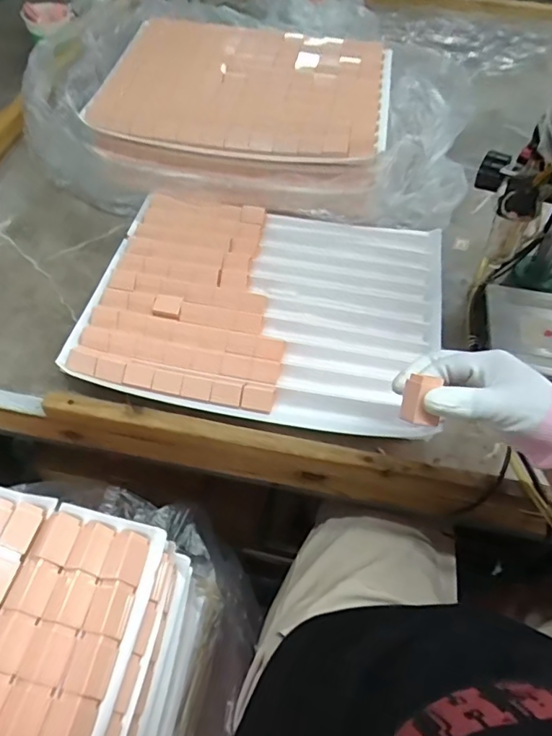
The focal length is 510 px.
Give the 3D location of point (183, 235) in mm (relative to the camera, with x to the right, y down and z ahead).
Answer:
(-113, -162, 615)

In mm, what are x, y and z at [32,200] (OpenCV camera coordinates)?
(-342, -235, 700)

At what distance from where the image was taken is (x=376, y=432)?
1.633ft

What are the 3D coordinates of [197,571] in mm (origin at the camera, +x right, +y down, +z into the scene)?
(-96, 247, 614)

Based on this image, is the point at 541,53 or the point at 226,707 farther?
the point at 541,53

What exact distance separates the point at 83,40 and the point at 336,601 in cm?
77.8

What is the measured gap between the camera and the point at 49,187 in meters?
0.709

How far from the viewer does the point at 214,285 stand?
0.575 m

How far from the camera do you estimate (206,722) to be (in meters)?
0.553

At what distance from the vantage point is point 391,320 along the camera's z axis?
580 mm

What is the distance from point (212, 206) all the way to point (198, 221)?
0.036 meters

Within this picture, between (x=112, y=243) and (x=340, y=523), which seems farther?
(x=112, y=243)

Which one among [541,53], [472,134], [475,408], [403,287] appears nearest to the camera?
[475,408]

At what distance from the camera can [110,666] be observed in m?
0.352

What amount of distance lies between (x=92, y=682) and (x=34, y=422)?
0.283 meters

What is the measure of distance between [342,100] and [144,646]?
0.614m

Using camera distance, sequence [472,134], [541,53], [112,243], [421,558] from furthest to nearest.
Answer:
[541,53], [472,134], [112,243], [421,558]

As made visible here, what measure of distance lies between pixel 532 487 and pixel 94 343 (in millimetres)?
449

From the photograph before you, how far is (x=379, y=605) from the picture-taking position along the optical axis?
1.593 ft

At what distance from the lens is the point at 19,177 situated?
0.698 m

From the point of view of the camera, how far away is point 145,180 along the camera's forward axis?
0.667 metres

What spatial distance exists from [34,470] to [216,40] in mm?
747

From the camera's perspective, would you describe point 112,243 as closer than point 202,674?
No
